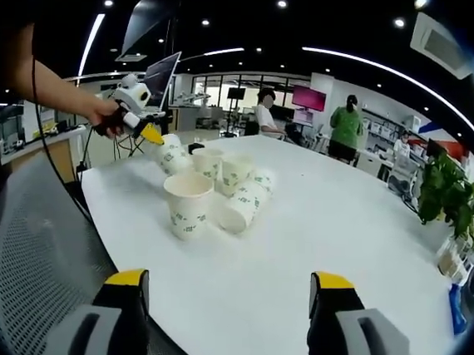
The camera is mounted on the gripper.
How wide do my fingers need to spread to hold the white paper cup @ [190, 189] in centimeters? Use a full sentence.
Width-wise, the white paper cup @ [190, 189] comes in at 6.1 centimeters.
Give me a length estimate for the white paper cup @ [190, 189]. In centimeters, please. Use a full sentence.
The object referred to as the white paper cup @ [190, 189] is roughly 10.4 centimeters long.
